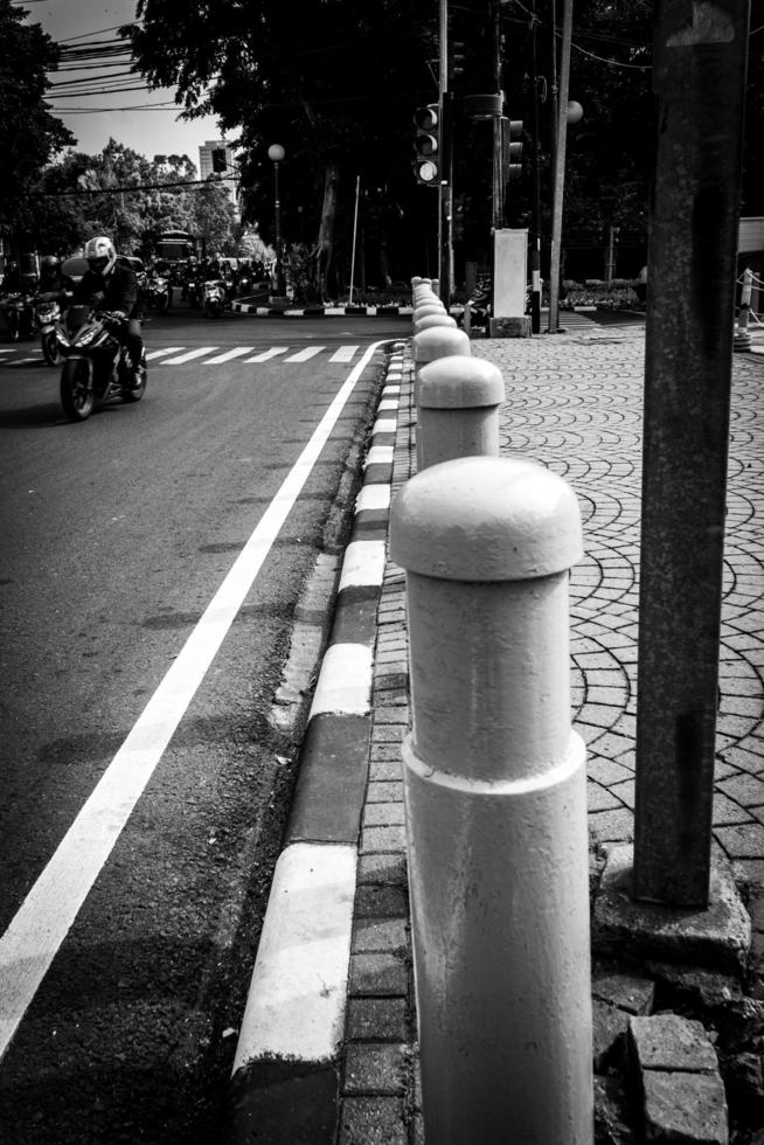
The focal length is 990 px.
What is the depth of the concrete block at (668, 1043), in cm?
188.6
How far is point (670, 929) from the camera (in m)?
2.178
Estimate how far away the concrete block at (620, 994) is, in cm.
212.3
